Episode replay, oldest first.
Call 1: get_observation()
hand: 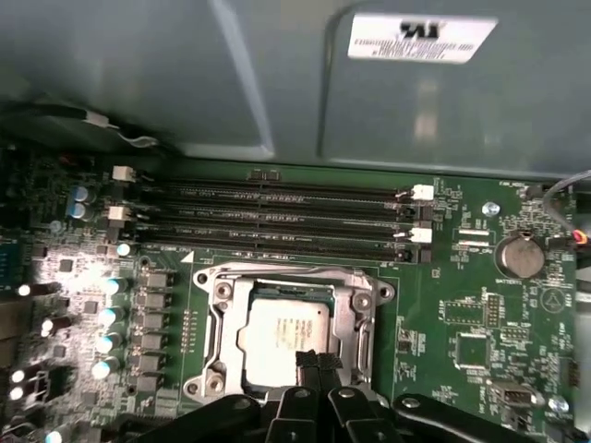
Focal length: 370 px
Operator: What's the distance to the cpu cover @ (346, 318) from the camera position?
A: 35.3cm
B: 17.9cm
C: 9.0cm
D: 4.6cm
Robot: B
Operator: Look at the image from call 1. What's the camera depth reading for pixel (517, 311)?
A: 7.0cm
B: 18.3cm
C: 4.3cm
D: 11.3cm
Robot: B
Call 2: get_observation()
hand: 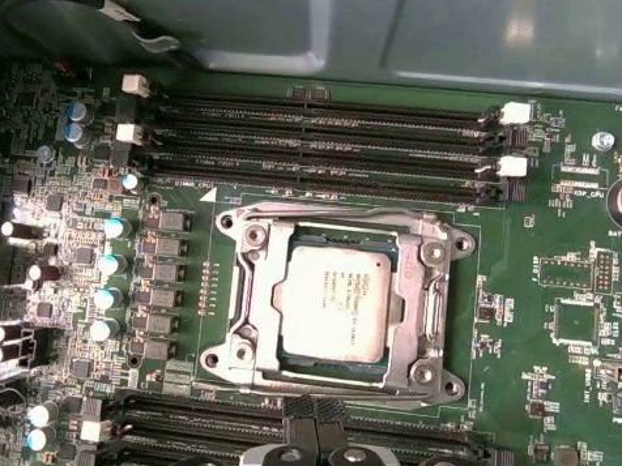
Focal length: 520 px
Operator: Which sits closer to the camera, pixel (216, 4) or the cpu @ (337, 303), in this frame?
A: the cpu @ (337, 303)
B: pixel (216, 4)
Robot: B
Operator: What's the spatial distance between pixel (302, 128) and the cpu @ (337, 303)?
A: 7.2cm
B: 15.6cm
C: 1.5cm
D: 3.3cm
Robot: A
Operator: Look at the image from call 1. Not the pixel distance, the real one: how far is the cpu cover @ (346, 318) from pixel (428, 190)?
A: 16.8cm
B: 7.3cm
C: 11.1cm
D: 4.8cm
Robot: B
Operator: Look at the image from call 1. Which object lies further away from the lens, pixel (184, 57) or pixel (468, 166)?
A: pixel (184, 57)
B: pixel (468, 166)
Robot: B
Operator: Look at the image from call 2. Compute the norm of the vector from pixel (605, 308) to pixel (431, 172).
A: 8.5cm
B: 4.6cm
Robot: A
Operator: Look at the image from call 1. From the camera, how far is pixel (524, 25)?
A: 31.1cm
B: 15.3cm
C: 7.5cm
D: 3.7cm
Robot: C
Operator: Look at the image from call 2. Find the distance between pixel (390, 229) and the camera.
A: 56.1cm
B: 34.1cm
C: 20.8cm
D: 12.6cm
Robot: C
